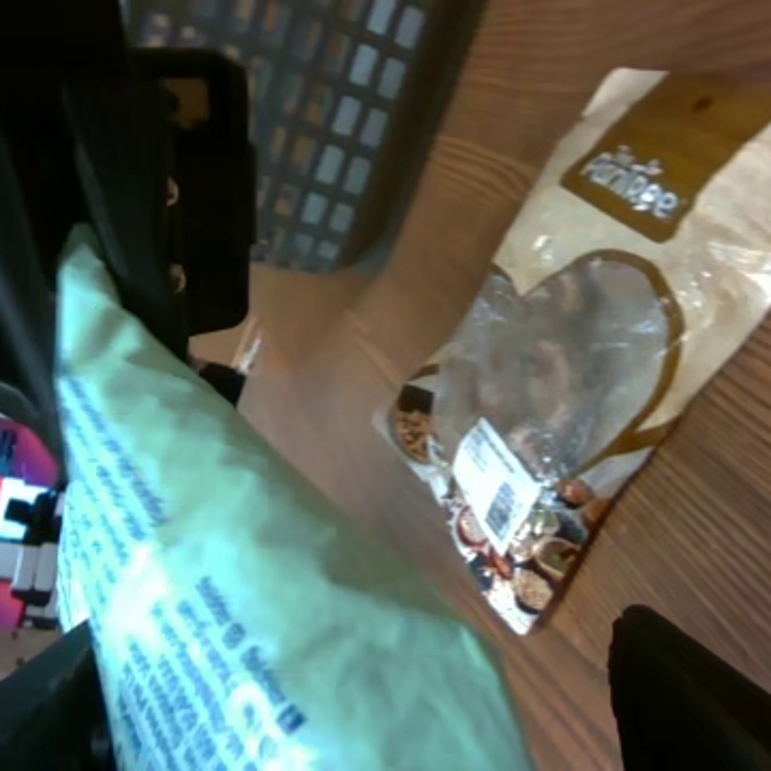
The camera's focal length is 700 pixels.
Query: What is the remaining forward travel for the fingers to reach the packet at (x=707, y=172)?
Options: 19 cm | 26 cm | 37 cm
Result: 19 cm
Query: Tell me which way, left or right, the TCP should go for the packet at (x=707, y=172).
Options: left | right
Result: right
